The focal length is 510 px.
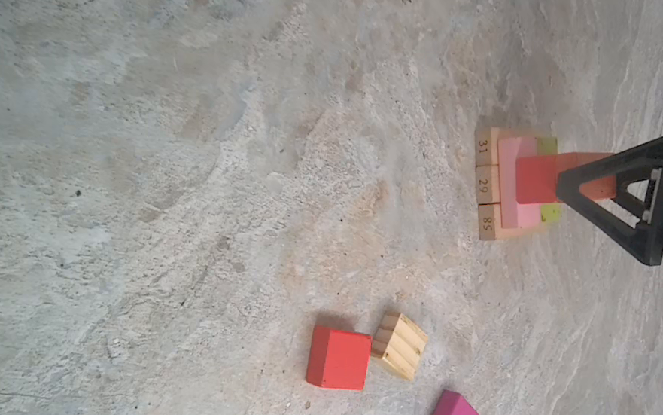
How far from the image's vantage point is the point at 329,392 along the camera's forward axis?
280 mm

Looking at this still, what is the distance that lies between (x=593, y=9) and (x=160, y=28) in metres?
0.42

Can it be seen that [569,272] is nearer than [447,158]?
No

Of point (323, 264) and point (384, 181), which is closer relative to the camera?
point (323, 264)

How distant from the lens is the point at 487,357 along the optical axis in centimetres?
36.9

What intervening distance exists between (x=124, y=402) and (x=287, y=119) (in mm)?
145

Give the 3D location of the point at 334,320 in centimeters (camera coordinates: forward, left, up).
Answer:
(28.4, -0.2, -6.1)

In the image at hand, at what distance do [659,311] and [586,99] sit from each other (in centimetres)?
31.0

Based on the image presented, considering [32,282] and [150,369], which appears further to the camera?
[150,369]

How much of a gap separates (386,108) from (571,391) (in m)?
0.33

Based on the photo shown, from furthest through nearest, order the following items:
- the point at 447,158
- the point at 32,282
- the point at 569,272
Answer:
the point at 569,272 → the point at 447,158 → the point at 32,282

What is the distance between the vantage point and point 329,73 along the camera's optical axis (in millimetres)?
291

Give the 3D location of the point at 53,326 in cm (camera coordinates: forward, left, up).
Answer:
(20.6, 10.5, -4.4)

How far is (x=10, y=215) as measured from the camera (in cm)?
20.2

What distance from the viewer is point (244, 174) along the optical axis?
0.26m

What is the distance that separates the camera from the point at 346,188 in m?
0.29

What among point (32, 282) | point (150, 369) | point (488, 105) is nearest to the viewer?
point (32, 282)

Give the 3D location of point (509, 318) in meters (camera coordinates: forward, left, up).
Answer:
(0.387, -0.145, -0.085)

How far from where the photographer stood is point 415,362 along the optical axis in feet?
1.00

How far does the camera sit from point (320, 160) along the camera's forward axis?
0.28 m

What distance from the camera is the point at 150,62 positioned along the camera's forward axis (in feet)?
0.77

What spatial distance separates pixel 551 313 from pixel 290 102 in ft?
0.99

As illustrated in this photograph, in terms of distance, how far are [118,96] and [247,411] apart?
0.14 metres
